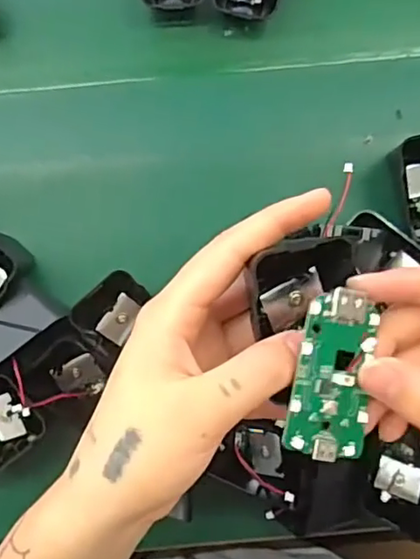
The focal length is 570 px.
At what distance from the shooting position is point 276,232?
0.233m

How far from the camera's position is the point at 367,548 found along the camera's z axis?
0.463 m

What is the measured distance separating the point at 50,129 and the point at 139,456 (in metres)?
0.266

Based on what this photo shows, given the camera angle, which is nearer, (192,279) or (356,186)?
(192,279)

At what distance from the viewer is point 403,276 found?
0.221 m

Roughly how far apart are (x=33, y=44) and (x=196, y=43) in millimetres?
113

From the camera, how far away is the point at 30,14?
386 mm

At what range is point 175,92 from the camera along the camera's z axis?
0.401 meters

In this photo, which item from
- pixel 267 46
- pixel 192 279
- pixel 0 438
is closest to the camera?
pixel 192 279

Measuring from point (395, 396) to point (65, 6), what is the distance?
336 mm

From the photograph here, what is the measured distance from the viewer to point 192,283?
23.2 cm

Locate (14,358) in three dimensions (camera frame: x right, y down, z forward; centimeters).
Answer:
(-11.1, 4.5, 31.9)

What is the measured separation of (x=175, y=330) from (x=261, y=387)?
4.1 cm

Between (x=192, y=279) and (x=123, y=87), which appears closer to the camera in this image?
(x=192, y=279)

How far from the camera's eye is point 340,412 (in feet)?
0.741

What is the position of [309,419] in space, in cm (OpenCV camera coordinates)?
(3.8, 5.3, 22.3)

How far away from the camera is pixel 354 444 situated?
0.226 m

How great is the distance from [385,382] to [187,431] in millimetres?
76

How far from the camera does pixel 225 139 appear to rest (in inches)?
16.21

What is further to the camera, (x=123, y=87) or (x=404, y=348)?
(x=123, y=87)

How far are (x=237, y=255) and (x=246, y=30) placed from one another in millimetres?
220

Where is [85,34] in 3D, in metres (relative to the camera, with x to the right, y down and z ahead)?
(-0.087, -0.171, 0.391)

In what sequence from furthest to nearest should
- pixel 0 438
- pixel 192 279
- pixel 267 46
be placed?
1. pixel 267 46
2. pixel 0 438
3. pixel 192 279
